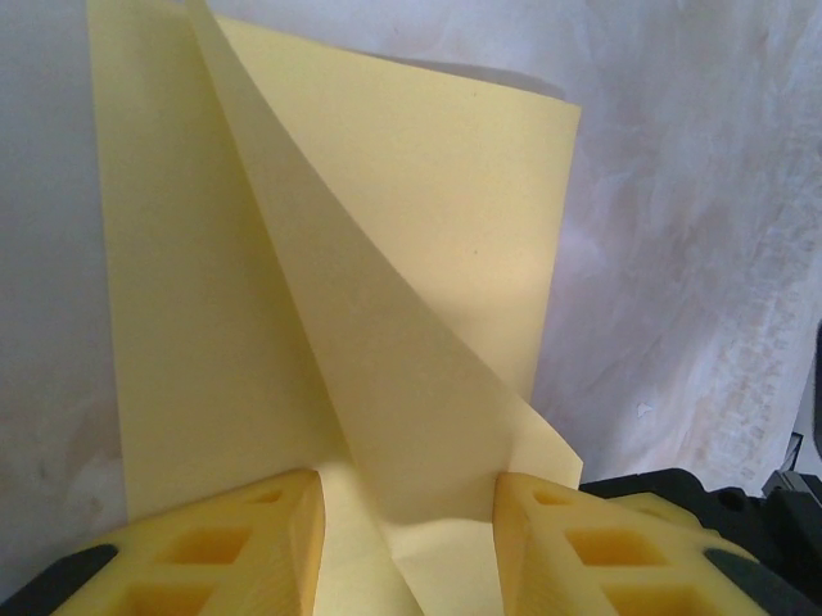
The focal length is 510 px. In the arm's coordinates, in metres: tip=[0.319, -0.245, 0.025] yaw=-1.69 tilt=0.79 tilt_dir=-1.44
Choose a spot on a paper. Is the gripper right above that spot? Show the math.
Paper: at (224, 320)
Going straight down, the gripper lands at: (397, 490)
Gap right in the image ~ -0.027 m
Gap up in the image ~ 0.037 m
Image right, in the arm's axes = (cos(yaw), sin(yaw)) = (cos(-1.69), sin(-1.69)) = (-0.119, -0.993)
Image up, in the arm's axes = (-sin(yaw), cos(yaw)) = (0.993, -0.119)
Move = gap right * image right + gap up * image up = -0.027 * (-0.119, -0.993) + 0.037 * (0.993, -0.119) = (0.040, 0.022) m
Goal = tip + move = (0.319, -0.245) + (0.040, 0.022) = (0.359, -0.223) m
Distance to move = sqrt(0.040**2 + 0.022**2) = 0.046 m
Lined up (within 0.02 m)? 0.046 >= 0.02, so no
